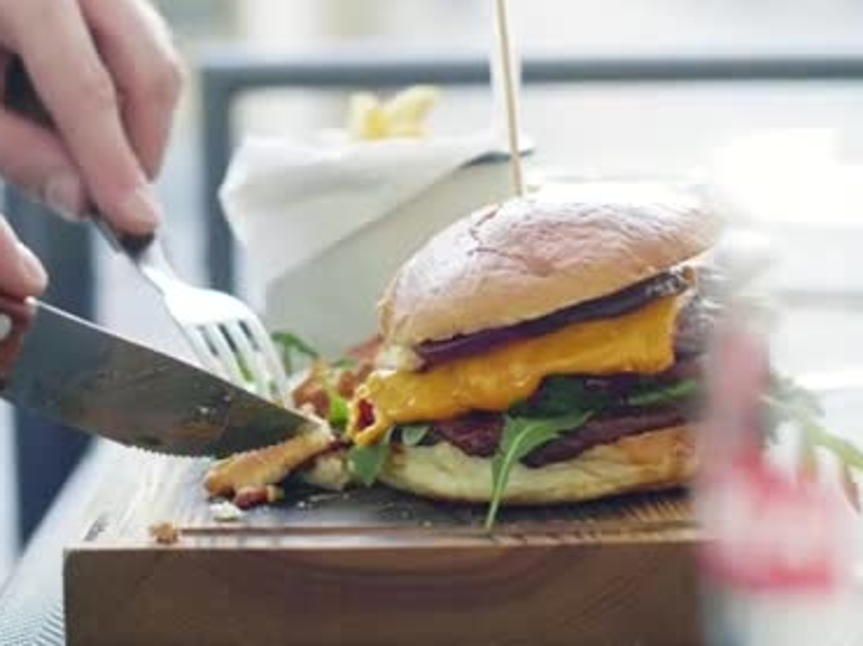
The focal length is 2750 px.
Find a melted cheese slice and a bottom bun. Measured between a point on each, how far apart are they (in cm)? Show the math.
Melted cheese slice: at (518, 369), depth ≈ 85.5 cm
Bottom bun: at (549, 479), depth ≈ 84.4 cm
Difference in the image plane ≈ 3.4 cm
Depth difference = 85.5 - 84.4 = 1.1 cm
Distance = √(difference in the image plane² + depth difference²) = √(3.4² + 1.1²) = 3.6 cm
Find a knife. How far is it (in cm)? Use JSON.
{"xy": [94, 374], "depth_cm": 83.1}
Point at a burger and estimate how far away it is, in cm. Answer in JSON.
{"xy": [532, 362], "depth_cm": 85.7}
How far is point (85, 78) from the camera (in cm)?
100.7
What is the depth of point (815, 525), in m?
0.565
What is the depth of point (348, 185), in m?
1.017
